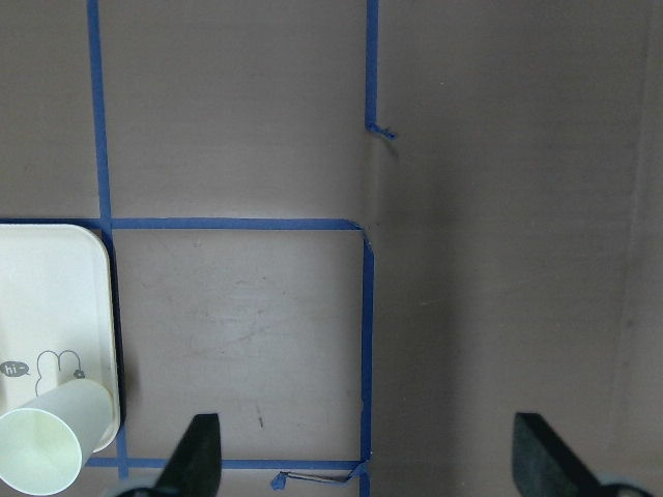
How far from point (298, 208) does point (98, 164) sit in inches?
7.23

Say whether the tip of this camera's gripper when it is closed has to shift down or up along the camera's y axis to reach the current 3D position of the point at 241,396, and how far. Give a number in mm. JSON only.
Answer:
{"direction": "down", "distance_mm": 83}

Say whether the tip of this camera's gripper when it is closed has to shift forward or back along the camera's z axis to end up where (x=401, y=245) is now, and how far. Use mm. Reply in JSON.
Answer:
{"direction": "forward", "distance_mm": 280}

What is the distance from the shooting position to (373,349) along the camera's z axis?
0.455 meters

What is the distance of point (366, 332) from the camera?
1.486ft

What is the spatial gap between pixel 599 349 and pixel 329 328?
0.255 m

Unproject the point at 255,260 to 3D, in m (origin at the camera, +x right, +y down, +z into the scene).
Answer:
(-0.073, 0.009, 0.444)

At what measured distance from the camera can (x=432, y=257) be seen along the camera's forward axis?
1.447 feet

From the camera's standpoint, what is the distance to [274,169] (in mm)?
430

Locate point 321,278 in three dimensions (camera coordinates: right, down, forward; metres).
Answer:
(-0.012, 0.025, 0.445)

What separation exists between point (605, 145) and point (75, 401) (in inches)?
20.23

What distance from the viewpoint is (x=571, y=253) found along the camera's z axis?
17.29 inches

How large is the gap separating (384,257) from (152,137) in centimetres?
23.4

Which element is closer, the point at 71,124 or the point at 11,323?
the point at 71,124

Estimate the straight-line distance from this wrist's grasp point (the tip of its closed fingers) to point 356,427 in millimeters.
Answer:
328

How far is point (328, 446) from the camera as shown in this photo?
0.472 metres

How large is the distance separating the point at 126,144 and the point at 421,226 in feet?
0.898

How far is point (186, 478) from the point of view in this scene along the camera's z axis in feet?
0.367

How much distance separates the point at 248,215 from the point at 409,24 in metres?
0.217

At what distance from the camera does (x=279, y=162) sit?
42.9 cm

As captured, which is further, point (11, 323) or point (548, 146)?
point (11, 323)

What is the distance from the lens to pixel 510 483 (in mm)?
476

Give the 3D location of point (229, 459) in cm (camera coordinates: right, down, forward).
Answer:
(-10.4, 20.7, 47.5)

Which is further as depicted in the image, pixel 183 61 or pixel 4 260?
pixel 4 260

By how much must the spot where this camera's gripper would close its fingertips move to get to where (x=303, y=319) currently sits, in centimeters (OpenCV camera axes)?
(-4.2, 0.7, 29.2)
